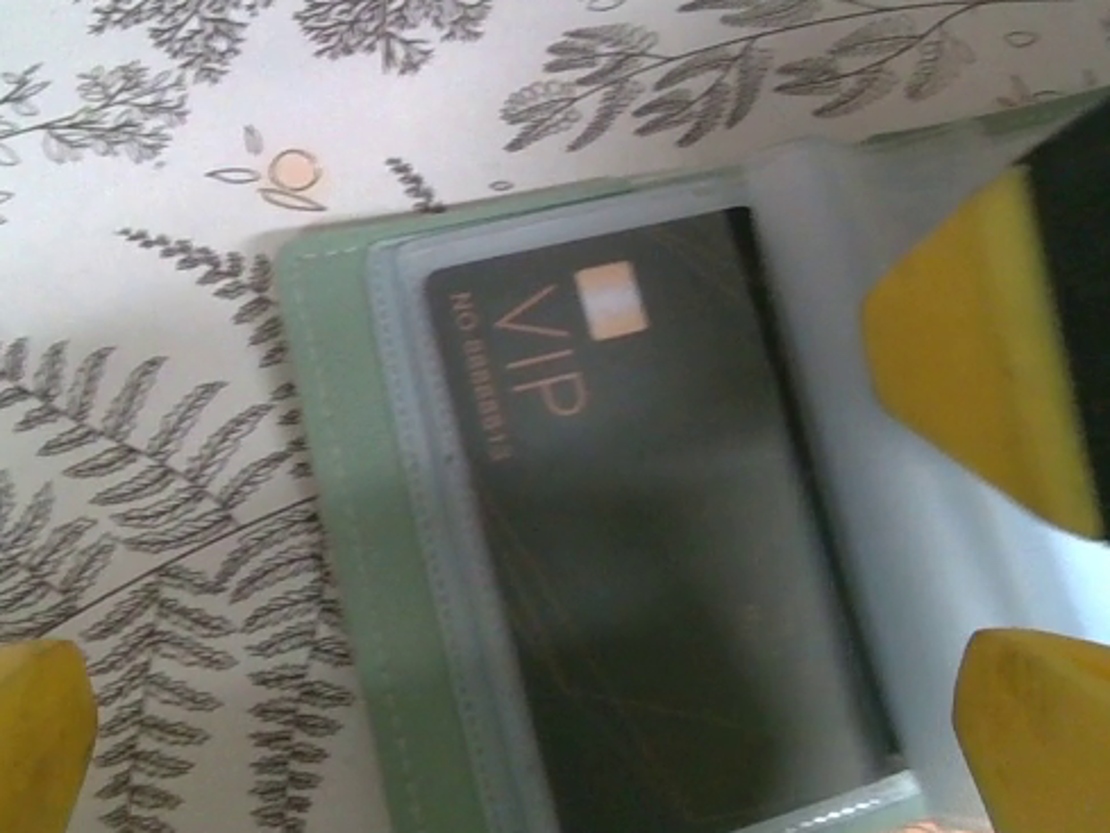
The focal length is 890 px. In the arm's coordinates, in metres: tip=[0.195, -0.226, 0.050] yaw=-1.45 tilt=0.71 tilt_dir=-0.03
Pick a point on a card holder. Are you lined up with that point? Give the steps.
Card holder: at (348, 557)
Where the gripper would land if it went straight down: (501, 652)
Gap right in the image ≈ -0.022 m
Gap up in the image ≈ 0.013 m
Image right, in the arm's axes = (cos(yaw), sin(yaw)) = (cos(-1.45), sin(-1.45)) = (0.121, -0.993)
Image up, in the arm's axes = (-sin(yaw), cos(yaw)) = (0.993, 0.121)
Move = gap right * image right + gap up * image up = -0.022 * (0.121, -0.993) + 0.013 * (0.993, 0.121) = (0.010, 0.023) m
Goal = tip + move = (0.195, -0.226) + (0.010, 0.023) = (0.205, -0.203) m
Distance to move = sqrt(0.010^2 + 0.023^2) = 0.025 m
Lined up (within 0.02 m)? 0.025 >= 0.02, so no
